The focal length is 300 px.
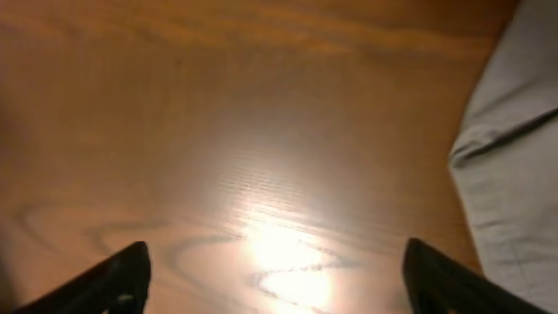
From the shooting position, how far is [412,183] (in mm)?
247

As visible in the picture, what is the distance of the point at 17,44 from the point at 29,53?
1.7cm

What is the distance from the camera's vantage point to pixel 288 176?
0.884 feet

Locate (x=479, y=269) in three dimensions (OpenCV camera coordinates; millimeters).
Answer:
(164, 92, 246)

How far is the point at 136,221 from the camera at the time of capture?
0.317 meters

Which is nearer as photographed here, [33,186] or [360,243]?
[360,243]

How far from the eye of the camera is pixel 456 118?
9.08 inches

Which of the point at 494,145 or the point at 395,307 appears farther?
the point at 395,307

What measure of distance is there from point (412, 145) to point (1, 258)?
19.78 inches

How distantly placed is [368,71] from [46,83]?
1.070 feet

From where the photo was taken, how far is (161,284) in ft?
1.067

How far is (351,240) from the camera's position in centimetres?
26.8

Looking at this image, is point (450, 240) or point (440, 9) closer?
point (440, 9)

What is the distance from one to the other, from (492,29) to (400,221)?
160 millimetres

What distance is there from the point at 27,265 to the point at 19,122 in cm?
18.1

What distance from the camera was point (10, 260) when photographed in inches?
14.67

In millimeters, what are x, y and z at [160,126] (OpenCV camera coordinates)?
(-115, -30, 289)

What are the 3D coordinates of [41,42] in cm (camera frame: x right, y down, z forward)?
(-24.5, -11.8, 30.1)

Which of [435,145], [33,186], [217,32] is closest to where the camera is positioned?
[435,145]

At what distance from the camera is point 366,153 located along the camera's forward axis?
251 mm

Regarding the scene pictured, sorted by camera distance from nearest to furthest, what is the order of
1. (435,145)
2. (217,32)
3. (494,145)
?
(494,145)
(435,145)
(217,32)

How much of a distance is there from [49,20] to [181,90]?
0.161 metres

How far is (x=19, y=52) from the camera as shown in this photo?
1.017ft
